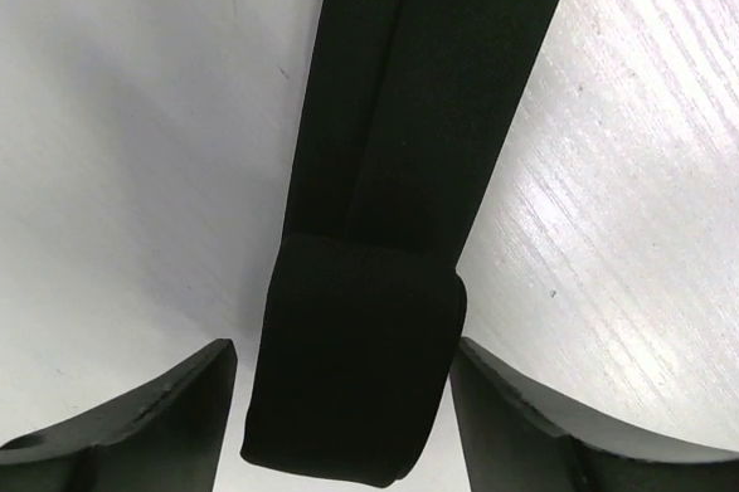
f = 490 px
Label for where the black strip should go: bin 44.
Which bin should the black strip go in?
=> The black strip should go in bin 44.
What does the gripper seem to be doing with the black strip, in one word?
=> Rolling
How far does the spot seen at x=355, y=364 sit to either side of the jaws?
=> 0.5 cm to the right, roughly.
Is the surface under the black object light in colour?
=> Yes, the surface is a pale grey or white.
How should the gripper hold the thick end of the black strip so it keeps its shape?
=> Squeeze it gently from both sides so it doesn't come loose or get crushed.
